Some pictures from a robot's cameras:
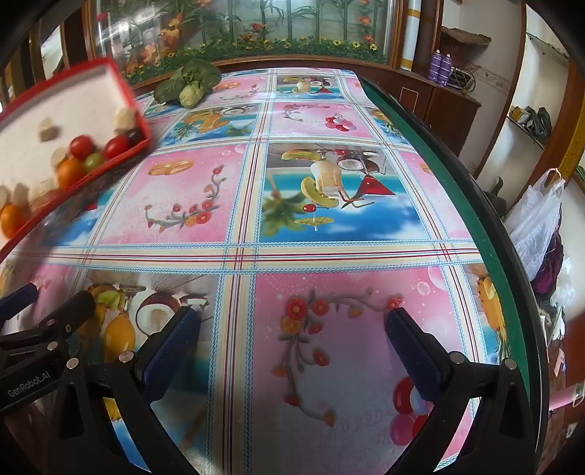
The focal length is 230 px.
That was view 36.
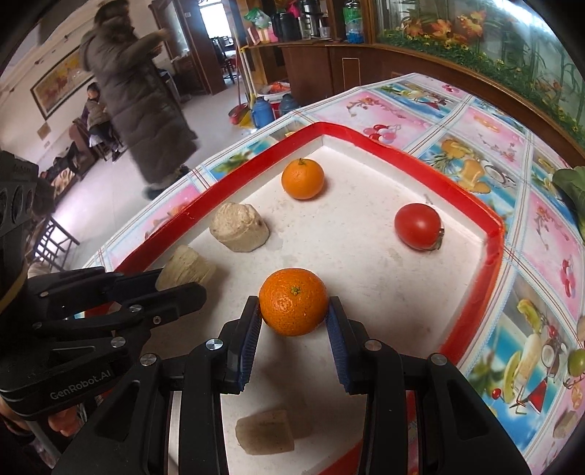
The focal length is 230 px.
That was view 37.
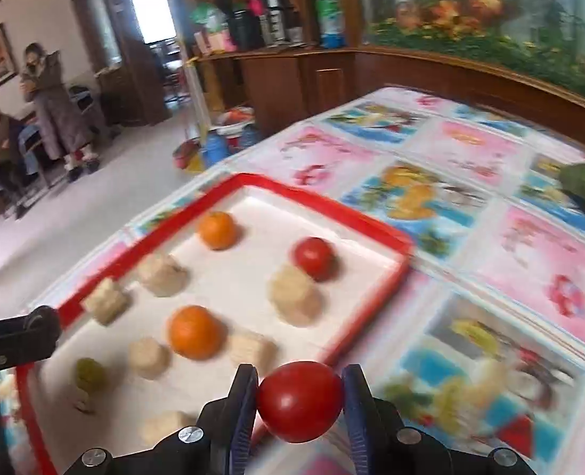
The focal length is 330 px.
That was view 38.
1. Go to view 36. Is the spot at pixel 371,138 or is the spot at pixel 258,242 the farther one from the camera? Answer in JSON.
{"result": "spot at pixel 371,138"}
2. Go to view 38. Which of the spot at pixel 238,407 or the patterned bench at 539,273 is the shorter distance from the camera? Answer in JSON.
{"result": "spot at pixel 238,407"}
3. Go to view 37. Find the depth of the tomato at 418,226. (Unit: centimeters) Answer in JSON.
{"result_cm": 12.6}
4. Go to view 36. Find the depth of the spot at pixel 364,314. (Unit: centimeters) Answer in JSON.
{"result_cm": 11.3}
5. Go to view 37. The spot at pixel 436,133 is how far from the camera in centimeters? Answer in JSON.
{"result_cm": 22.1}
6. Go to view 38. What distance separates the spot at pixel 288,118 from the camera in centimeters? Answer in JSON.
{"result_cm": 156.2}
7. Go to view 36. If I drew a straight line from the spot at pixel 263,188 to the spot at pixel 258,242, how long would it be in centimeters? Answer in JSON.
{"result_cm": 5.3}
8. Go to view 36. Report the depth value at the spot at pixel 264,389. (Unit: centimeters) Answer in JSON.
{"result_cm": 9.0}
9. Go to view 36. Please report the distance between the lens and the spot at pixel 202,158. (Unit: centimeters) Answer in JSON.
{"result_cm": 20.3}
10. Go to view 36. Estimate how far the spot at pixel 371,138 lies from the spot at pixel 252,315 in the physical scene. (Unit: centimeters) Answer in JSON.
{"result_cm": 23.0}
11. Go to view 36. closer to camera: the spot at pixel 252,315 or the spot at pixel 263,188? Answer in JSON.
{"result": "spot at pixel 252,315"}
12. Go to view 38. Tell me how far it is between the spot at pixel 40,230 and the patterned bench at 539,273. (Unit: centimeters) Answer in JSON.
{"result_cm": 294.6}
